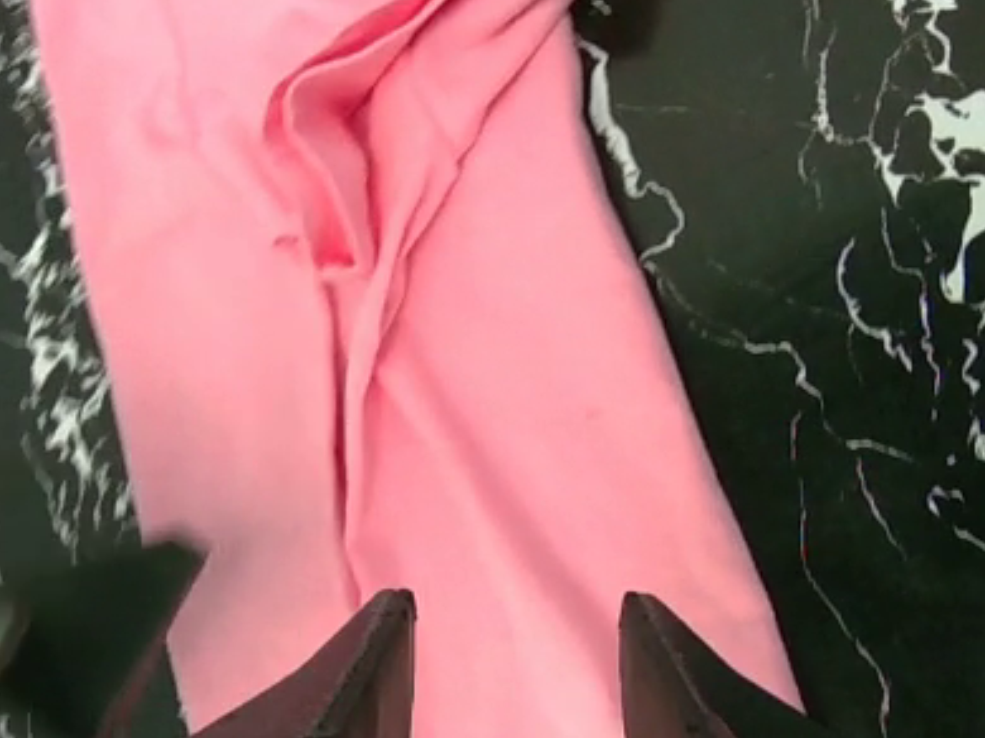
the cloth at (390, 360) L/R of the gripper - Left.
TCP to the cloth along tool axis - 16 centimeters.
